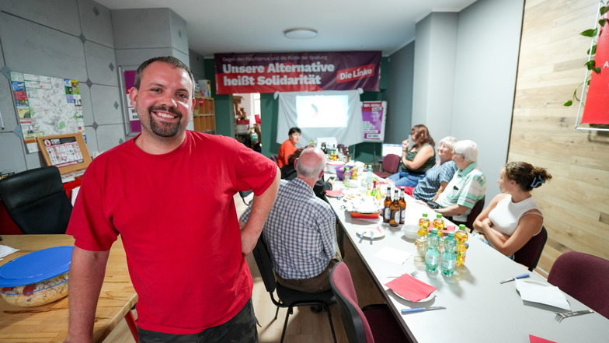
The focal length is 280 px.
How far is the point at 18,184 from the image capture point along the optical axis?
1859 millimetres

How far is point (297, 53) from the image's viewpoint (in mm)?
6480

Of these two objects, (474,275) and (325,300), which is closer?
(474,275)

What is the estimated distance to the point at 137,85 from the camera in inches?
38.3

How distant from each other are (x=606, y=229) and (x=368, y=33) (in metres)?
4.37

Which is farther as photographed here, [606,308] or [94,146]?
[94,146]

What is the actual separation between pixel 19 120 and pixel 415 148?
14.4ft

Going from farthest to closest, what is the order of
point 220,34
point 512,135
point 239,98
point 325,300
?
1. point 239,98
2. point 220,34
3. point 512,135
4. point 325,300

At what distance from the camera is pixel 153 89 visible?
949 mm

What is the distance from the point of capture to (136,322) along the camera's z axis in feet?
3.48

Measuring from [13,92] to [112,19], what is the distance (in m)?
1.88

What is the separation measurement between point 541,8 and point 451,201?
2016mm

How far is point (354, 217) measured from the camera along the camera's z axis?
2.21 metres

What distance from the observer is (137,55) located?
149 inches

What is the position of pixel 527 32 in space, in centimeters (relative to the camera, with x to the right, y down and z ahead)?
(225, -140, 283)

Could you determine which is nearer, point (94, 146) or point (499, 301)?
point (499, 301)

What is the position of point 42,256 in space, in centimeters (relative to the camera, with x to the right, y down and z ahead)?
(-105, 34, 112)

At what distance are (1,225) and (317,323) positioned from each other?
8.36 feet

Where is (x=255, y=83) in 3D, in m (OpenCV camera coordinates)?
(-1.16, -2.06, 6.60)

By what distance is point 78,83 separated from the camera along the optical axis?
312 centimetres

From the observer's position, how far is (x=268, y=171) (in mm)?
1157

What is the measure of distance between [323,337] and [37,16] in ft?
12.5

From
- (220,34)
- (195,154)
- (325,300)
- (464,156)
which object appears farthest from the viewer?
(220,34)
